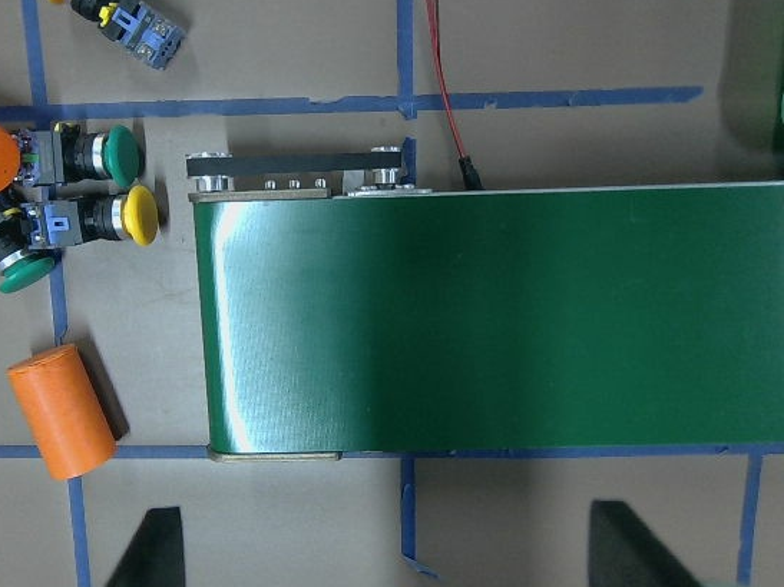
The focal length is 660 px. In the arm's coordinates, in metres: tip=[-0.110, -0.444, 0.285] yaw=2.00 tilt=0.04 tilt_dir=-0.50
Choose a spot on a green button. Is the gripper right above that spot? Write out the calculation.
Green button: at (119, 149)
Spot straight below the gripper: (366, 329)
Error right in the picture ≈ -0.150 m
Error up in the picture ≈ 0.106 m
Picture right, in the arm's axes = (cos(yaw), sin(yaw)) = (cos(2.00), sin(2.00)) = (-0.416, 0.909)
Picture up, in the arm's axes = (-sin(yaw), cos(yaw)) = (-0.909, -0.416)
Move = error right × picture right + error up × picture up = -0.150 × (-0.416, 0.909) + 0.106 × (-0.909, -0.416) = (-0.034, -0.180) m
New position = tip + move = (-0.110, -0.444) + (-0.034, -0.180) = (-0.144, -0.624) m
Distance to move = √((-0.034)² + (-0.180)²) = 0.183 m
Lined up (within 0.02 m)? 0.183 ≥ 0.02, so no
